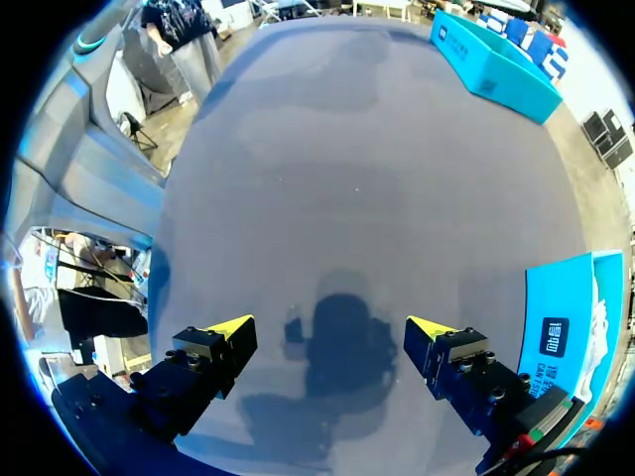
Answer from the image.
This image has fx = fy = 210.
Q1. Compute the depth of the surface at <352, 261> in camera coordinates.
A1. 251 mm

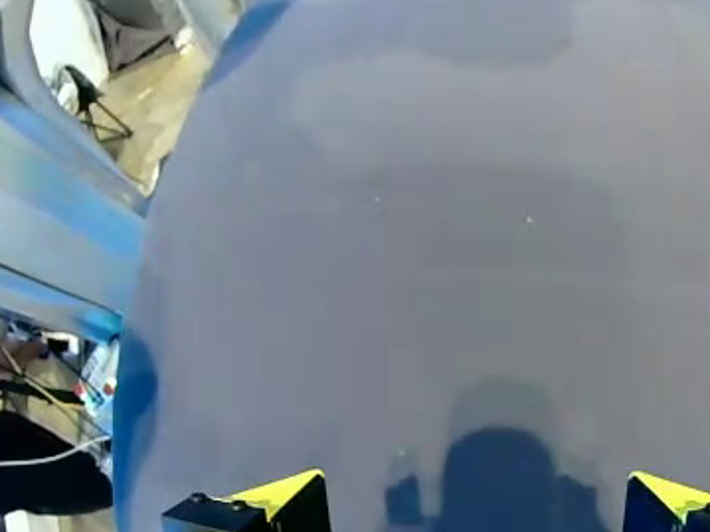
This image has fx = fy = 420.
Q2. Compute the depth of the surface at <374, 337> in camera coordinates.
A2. 265 mm

